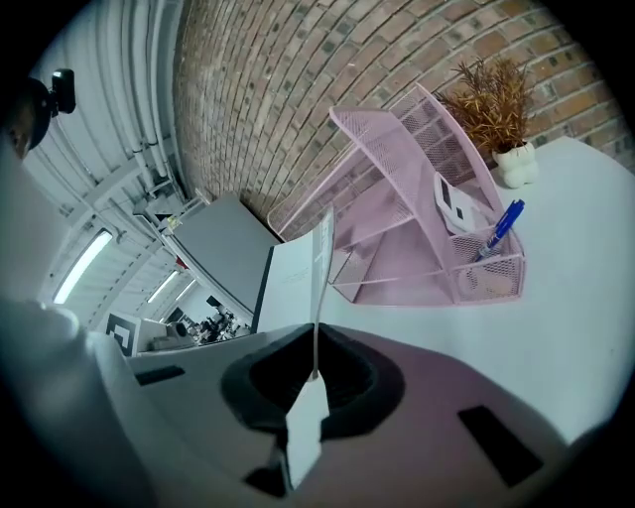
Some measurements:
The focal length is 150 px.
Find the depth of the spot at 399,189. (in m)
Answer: approx. 0.111 m
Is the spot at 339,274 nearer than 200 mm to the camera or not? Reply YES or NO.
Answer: NO
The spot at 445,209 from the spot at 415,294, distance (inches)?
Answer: approx. 6.1 in
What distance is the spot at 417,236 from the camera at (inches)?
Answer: approx. 8.3 in
